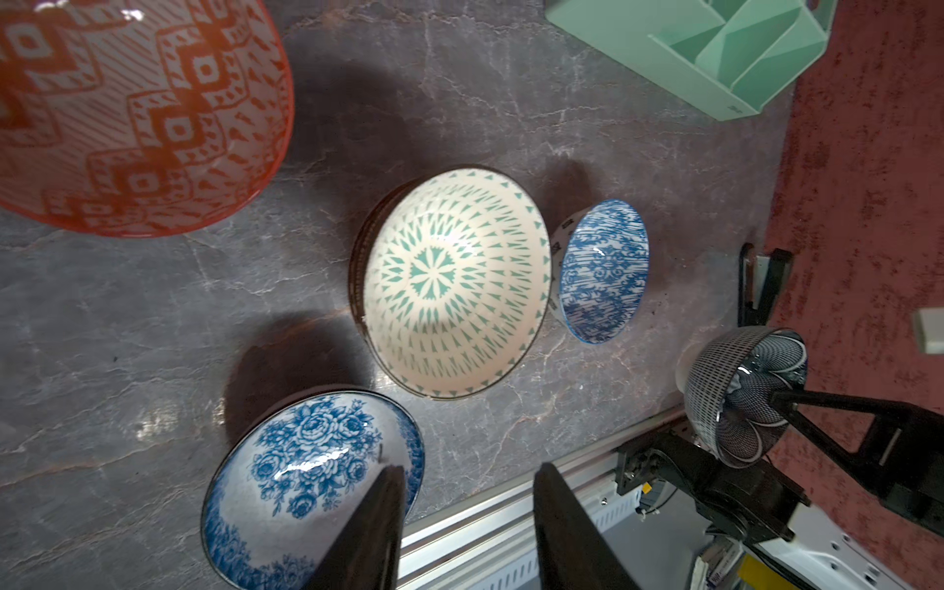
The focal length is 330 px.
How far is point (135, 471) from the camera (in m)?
0.187
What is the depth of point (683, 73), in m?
0.332
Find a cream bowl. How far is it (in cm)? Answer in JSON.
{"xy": [455, 282], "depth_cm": 22.5}
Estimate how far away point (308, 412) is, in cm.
21.9
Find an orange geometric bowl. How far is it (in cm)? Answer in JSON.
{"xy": [138, 112], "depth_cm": 15.8}
